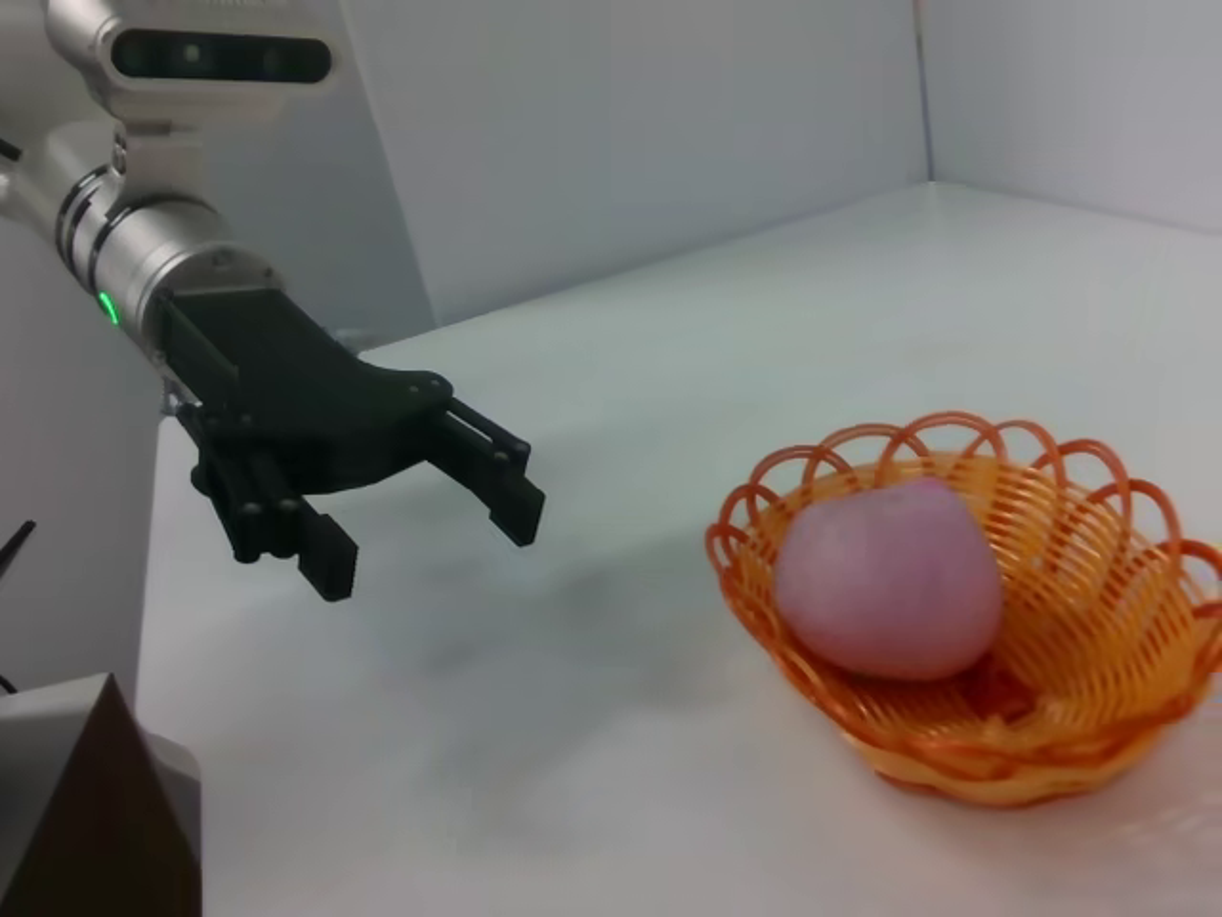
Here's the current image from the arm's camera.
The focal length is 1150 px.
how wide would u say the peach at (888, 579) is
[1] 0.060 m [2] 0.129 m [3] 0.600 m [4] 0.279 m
1
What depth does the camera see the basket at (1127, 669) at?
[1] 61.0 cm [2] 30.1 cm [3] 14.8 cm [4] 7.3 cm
2
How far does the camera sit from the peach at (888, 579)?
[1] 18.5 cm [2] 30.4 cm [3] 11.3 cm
2
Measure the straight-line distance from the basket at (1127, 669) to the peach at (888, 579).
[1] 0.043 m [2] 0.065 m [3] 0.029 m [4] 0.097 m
2
